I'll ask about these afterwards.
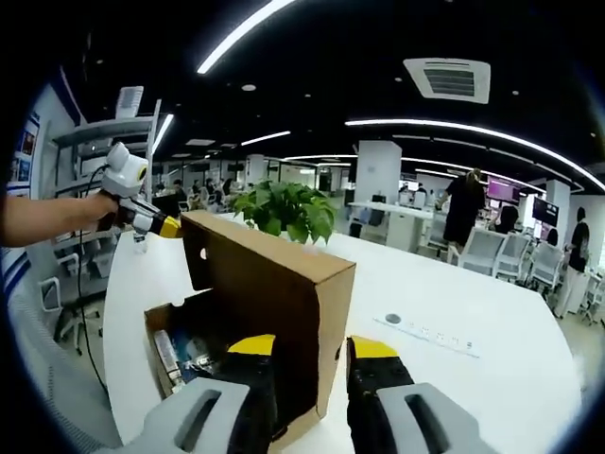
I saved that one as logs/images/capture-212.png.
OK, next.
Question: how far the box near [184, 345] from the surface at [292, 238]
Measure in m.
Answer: 0.43 m

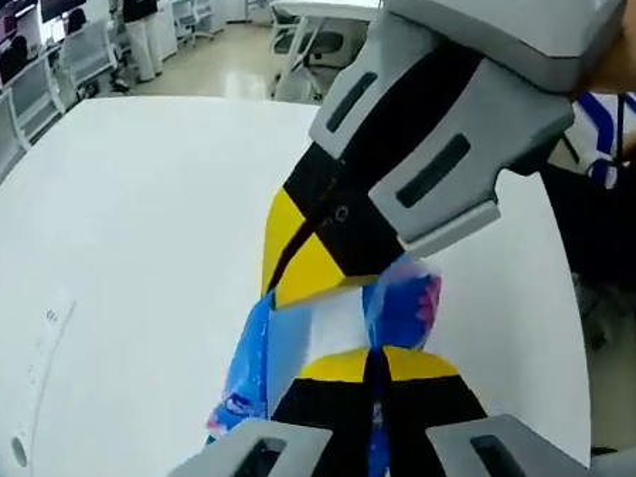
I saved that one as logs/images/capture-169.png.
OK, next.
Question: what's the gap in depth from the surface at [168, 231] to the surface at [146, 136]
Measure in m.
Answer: 0.13 m

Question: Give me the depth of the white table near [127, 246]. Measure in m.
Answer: 0.31 m

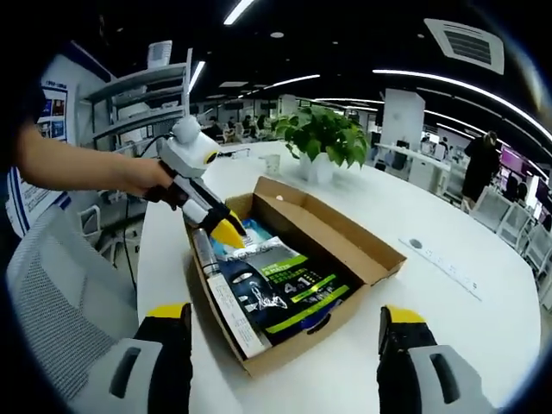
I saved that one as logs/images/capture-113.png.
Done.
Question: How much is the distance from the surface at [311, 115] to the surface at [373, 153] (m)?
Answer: 4.53 m

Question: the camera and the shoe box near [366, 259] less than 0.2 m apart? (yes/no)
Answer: No

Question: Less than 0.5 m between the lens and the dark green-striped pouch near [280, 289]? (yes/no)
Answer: Yes

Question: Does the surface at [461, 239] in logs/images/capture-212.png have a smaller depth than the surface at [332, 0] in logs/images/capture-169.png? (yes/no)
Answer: No

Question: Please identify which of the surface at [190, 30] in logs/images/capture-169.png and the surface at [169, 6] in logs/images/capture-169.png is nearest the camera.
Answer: The surface at [169, 6] in logs/images/capture-169.png

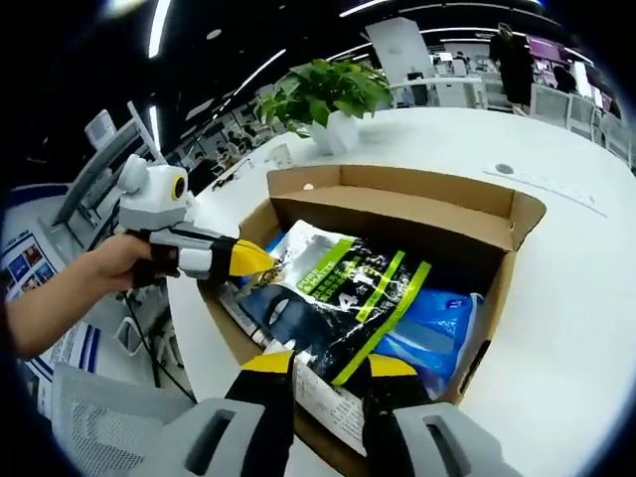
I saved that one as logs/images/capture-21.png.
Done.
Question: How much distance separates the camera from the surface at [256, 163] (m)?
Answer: 0.99 m

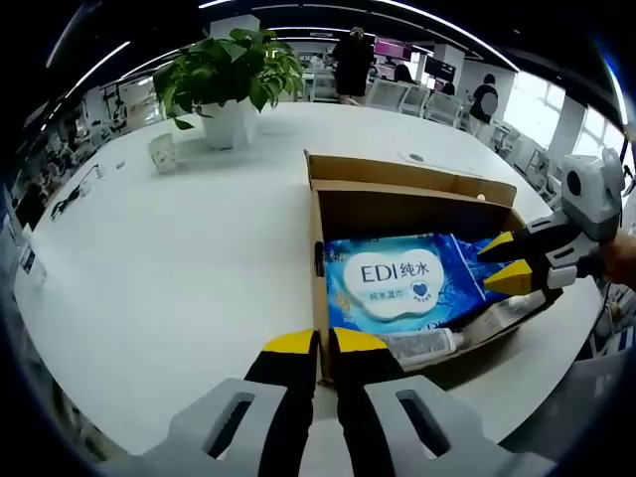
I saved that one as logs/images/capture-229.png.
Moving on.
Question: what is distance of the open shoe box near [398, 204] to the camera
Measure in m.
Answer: 0.20 m

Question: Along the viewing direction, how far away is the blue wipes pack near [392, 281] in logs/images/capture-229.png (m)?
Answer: 0.20 m

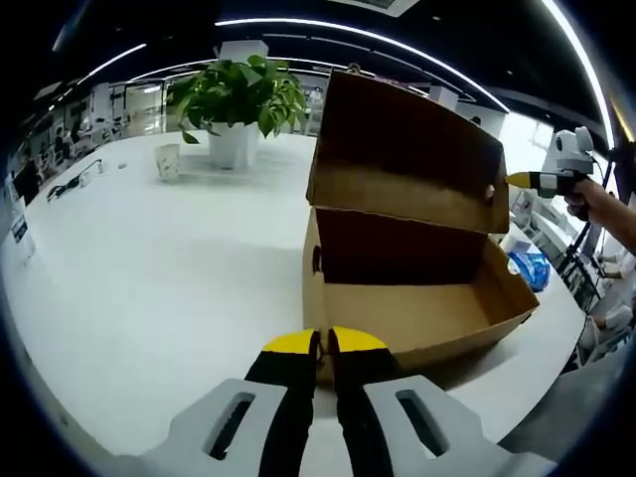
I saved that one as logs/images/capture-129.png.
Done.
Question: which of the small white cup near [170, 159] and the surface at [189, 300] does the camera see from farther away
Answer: The small white cup near [170, 159]

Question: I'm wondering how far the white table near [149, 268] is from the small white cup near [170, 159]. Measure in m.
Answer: 0.30 m

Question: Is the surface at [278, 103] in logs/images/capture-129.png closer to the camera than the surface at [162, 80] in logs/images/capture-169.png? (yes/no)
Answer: Yes

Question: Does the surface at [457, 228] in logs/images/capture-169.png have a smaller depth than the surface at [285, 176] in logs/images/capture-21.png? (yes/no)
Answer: Yes

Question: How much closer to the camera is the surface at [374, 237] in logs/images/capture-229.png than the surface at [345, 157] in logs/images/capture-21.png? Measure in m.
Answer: 0.30 m

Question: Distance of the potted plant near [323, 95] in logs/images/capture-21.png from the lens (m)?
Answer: 0.41 m

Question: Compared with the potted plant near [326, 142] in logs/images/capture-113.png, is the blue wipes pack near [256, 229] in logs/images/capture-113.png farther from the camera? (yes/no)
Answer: No

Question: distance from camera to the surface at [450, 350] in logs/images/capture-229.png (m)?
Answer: 0.14 m

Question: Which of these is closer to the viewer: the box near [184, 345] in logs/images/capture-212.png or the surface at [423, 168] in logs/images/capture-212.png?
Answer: The box near [184, 345] in logs/images/capture-212.png

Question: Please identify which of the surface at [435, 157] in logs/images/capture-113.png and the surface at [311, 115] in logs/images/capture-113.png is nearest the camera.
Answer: The surface at [311, 115] in logs/images/capture-113.png

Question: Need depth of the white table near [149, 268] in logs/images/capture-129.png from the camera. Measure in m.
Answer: 0.21 m

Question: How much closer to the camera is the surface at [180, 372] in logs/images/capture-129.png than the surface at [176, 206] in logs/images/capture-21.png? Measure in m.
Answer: 0.04 m

